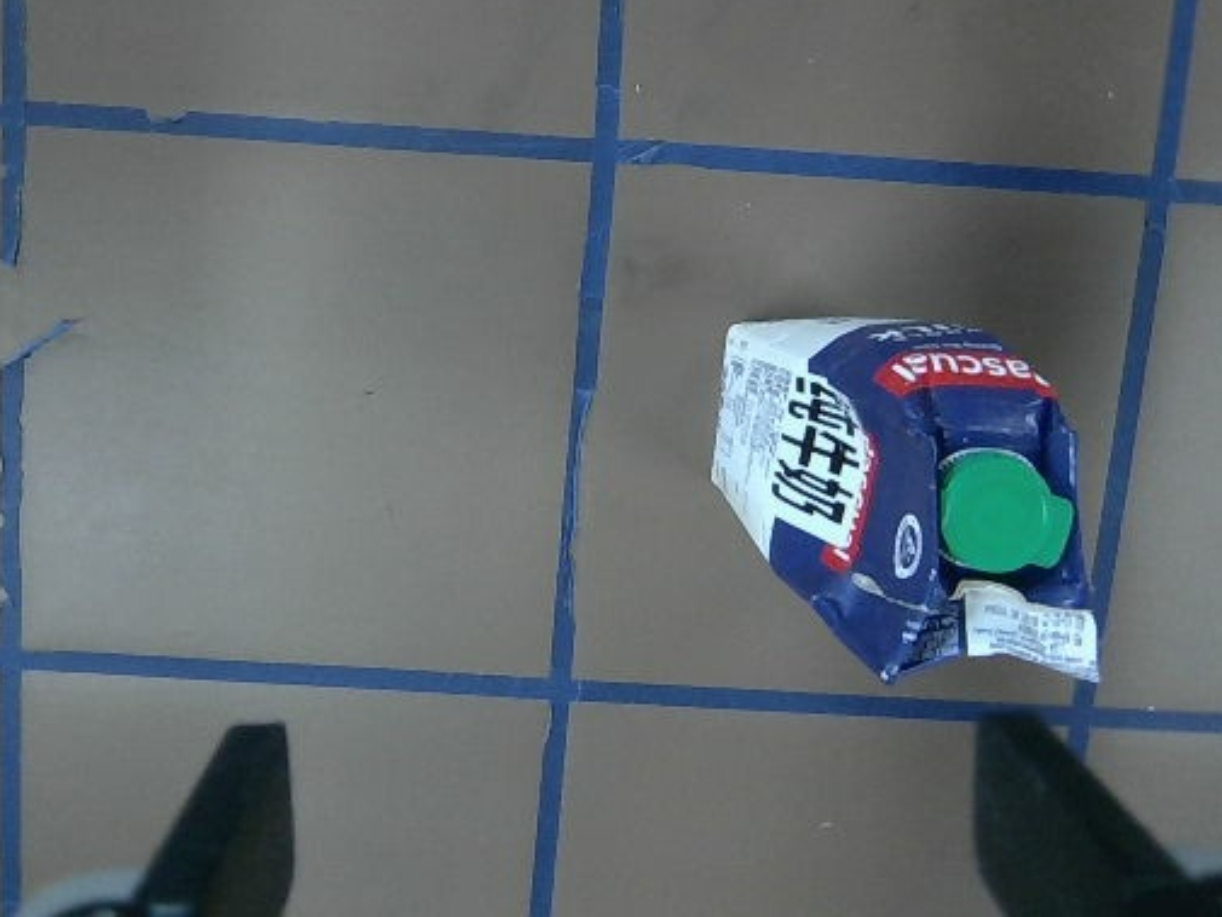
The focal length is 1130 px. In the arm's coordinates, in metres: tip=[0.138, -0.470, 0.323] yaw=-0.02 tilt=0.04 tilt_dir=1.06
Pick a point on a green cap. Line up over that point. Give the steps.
Green cap: at (1007, 523)
Where the gripper would land: (559, 412)
Offset right in the image ≈ 0.113 m
Offset up in the image ≈ -0.004 m
Image right, in the arm's axes = (cos(yaw), sin(yaw)) = (cos(-0.02), sin(-0.02)) = (1.000, -0.020)
Image up, in the arm's axes = (-sin(yaw), cos(yaw)) = (0.020, 1.000)
Move = offset right × image right + offset up × image up = 0.113 × (1.000, -0.020) + (-0.004) × (0.020, 1.000) = (0.113, -0.006) m
New position = tip + move = (0.138, -0.470) + (0.113, -0.006) = (0.251, -0.476) m
Length of the move = √(0.113² + (-0.006)²) = 0.113 m
Lined up before the move (within 0.02 m)? 0.113 ≥ 0.02, so no
